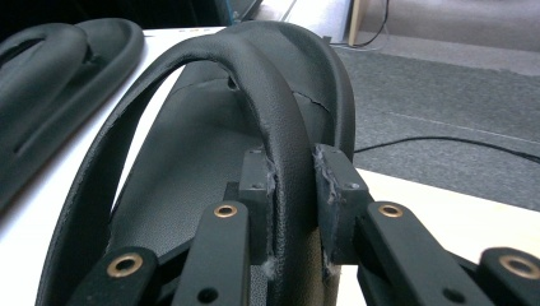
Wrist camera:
distance from camera to point x=448, y=153? Give it in millimeters. Answer in JSON.
Answer:
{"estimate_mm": 1060}
Tell which is farther away: point x=412, y=191 or point x=526, y=73. Answer in JSON.
Answer:
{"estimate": "point x=526, y=73"}
Compare the depth of point x=319, y=32 and point x=423, y=145; which is closer to the camera? Answer in JSON.
Answer:
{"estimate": "point x=423, y=145"}
So which is further, point x=531, y=94 or point x=220, y=93? Answer in JSON.
Answer:
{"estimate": "point x=531, y=94"}
Estimate the real-world distance between point x=423, y=145 and point x=526, y=73. Give it in millimeters. Answer in JSON.
Answer:
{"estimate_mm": 647}
